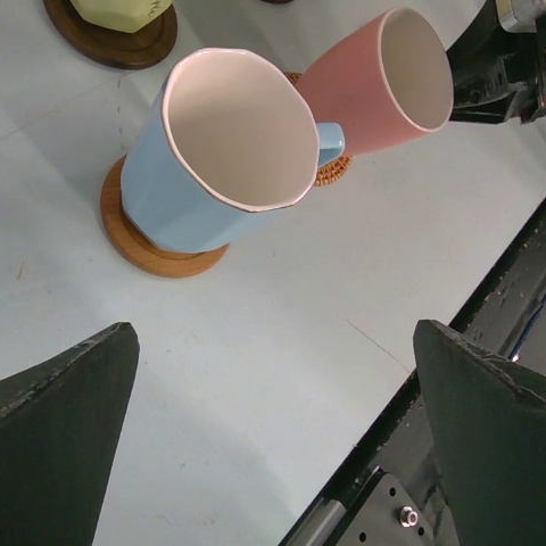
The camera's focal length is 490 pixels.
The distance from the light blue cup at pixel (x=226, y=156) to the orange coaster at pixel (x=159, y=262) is 8.1 cm.
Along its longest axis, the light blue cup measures 11.4 cm.
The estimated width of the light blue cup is 7.1 cm.
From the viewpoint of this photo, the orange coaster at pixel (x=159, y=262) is 30.5 cm away.
